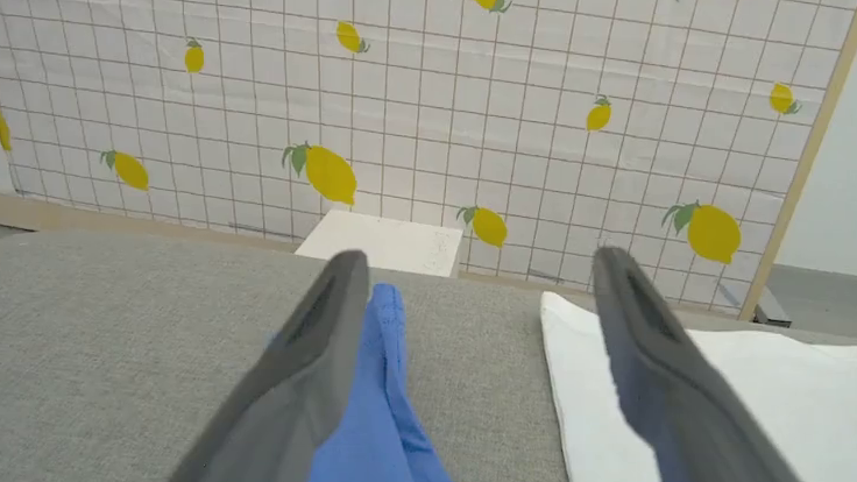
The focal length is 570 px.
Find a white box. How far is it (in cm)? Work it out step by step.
Position in the image: (384, 242)
Opposite edges: (313, 230), (456, 253)
Span in the image = √((456 - 313)² + (253 - 230)²) = 145 px
Actual span ≈ 22.4 cm
Depth = focal length × actual span / span in the image = 570 × 22.4 / 145 = 88.1 cm
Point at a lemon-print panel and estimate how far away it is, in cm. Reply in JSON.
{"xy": [413, 61], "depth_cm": 80.7}
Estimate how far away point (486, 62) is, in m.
0.80
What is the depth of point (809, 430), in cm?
28.2
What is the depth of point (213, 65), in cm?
84.8
